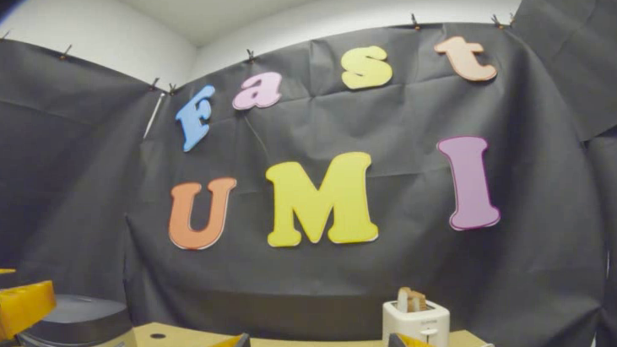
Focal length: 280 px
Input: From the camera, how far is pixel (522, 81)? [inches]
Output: 28 inches
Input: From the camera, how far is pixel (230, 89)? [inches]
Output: 51 inches
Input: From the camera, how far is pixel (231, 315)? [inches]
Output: 32 inches
